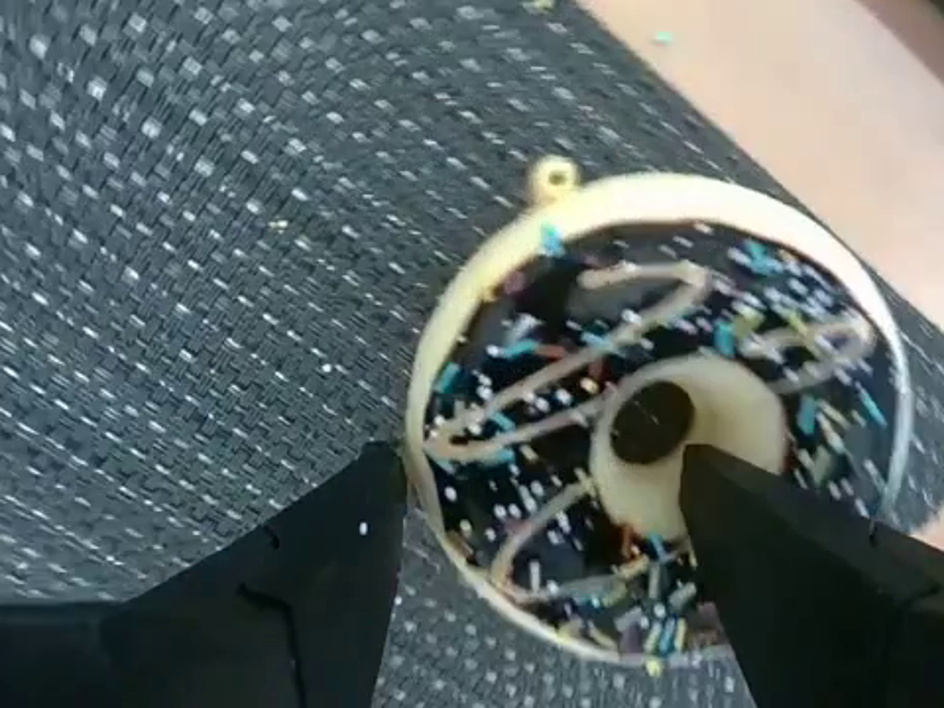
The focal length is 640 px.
For the TCP to aim directly at the mini donut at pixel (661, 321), the required in-plane correction is 1.4cm right and 3.0cm up.
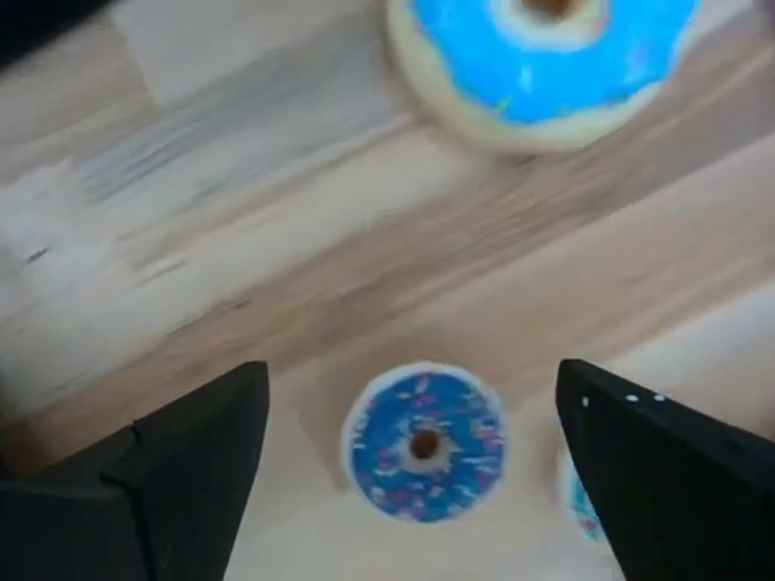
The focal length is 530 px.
For the TCP to aim directly at the blue mini donut at pixel (428, 401), the required in-plane correction is 0.7cm right and 2.5cm down.
